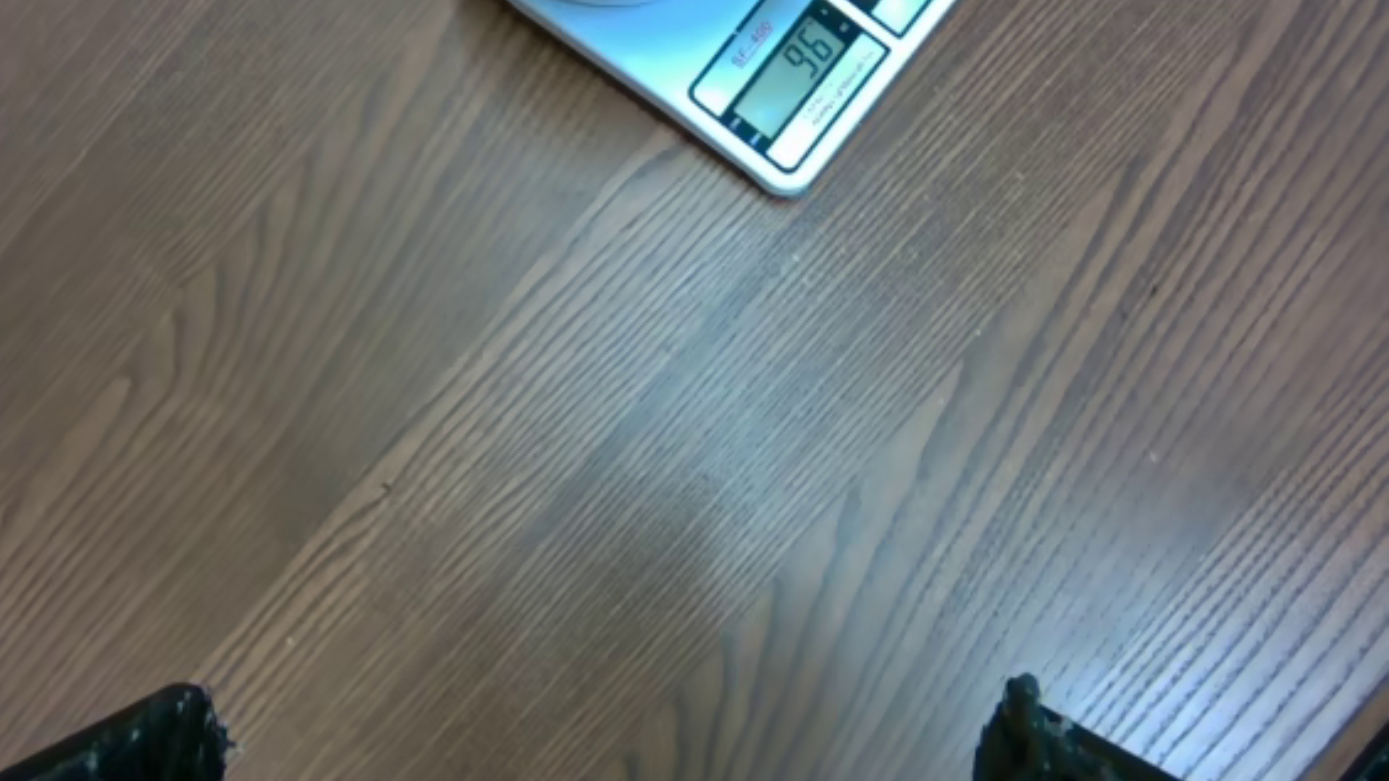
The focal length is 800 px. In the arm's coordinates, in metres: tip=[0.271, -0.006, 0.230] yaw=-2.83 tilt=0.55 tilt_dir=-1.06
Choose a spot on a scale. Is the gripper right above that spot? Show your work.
Scale: at (767, 67)
Spot straight below the gripper: (671, 570)
Gap right in the picture: about 0.040 m
Gap up in the picture: about 0.208 m
Picture right, in the arm's axes = (cos(yaw), sin(yaw)) = (cos(-2.83), sin(-2.83)) = (-0.952, -0.307)
Picture up, in the arm's axes = (-sin(yaw), cos(yaw)) = (0.307, -0.952)
Move = gap right * picture right + gap up * picture up = 0.040 * (-0.952, -0.307) + 0.208 * (0.307, -0.952) = (0.026, -0.210) m
Goal = tip + move = (0.271, -0.006) + (0.026, -0.210) = (0.297, -0.216) m
Length of the move = sqrt(0.026^2 + (-0.210)^2) = 0.212 m
Lined up (within 0.02 m)? 0.212 >= 0.02, so no
